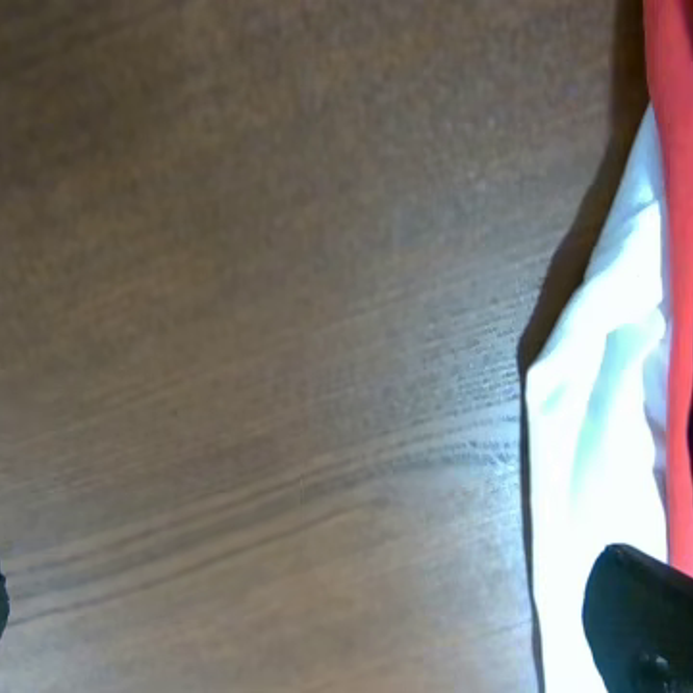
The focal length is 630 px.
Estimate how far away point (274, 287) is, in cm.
20.3
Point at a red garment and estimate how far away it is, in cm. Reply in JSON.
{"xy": [682, 68], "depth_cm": 17.3}
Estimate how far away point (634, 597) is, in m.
0.083
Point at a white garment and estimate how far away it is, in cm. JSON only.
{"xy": [597, 374], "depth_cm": 21.2}
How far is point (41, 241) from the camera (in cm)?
19.6
